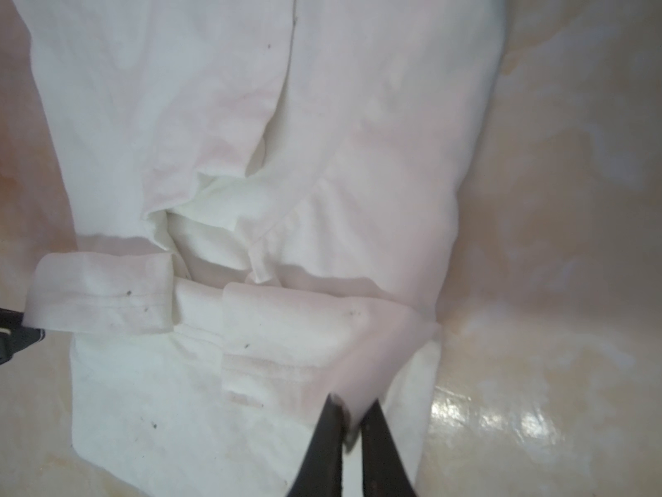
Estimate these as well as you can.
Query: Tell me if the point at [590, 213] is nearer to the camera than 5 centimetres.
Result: no
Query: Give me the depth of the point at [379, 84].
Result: Looks like 11.5 centimetres.
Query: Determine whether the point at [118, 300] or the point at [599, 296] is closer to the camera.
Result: The point at [599, 296] is nearer the lens.
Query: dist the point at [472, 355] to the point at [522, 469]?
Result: Straight line: 5.2 centimetres.
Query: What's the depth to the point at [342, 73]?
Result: Estimated at 12.1 centimetres.
